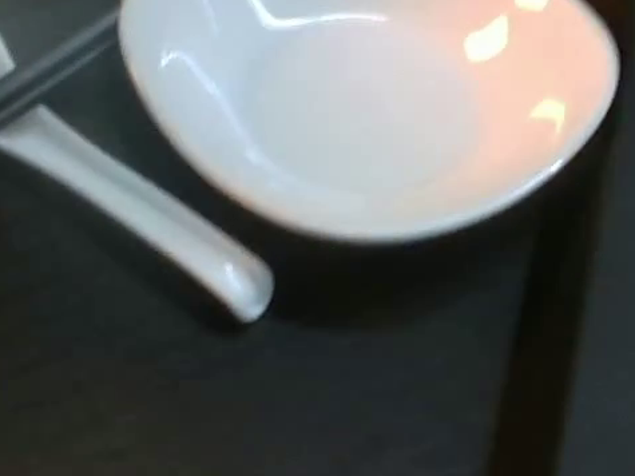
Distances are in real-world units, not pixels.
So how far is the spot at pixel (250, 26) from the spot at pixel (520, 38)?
8.0 centimeters
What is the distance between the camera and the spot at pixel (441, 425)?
30.9 centimeters
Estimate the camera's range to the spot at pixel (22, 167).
34.8 centimeters
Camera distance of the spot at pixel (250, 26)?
36.2 centimeters
